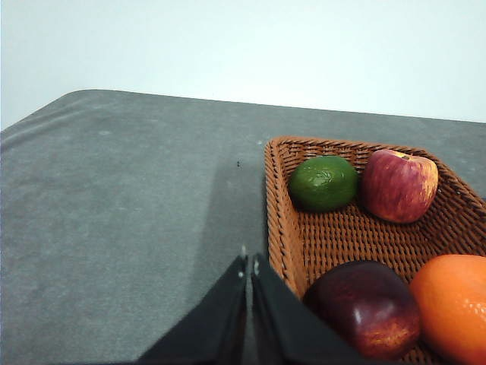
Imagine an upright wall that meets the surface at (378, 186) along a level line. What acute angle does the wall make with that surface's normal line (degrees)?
80°
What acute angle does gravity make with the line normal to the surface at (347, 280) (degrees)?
20°
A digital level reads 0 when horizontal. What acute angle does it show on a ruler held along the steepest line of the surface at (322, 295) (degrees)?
55°
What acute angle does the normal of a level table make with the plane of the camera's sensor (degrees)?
30°
